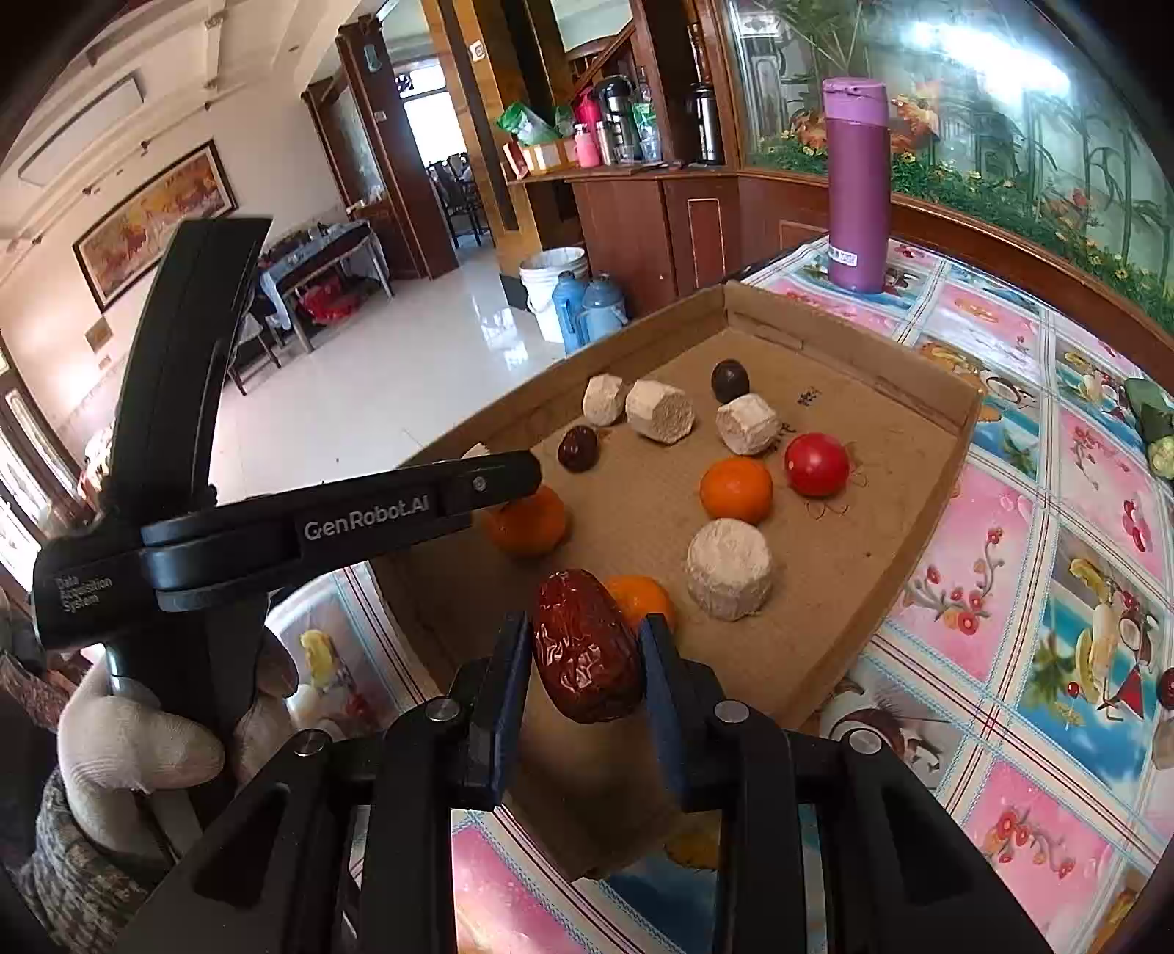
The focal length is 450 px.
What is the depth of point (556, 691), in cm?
10.3
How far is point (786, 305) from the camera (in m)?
0.266
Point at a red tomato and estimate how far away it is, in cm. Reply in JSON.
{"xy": [817, 465], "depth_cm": 18.2}
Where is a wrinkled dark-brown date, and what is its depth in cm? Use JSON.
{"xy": [588, 660], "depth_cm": 10.1}
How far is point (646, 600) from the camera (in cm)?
15.4
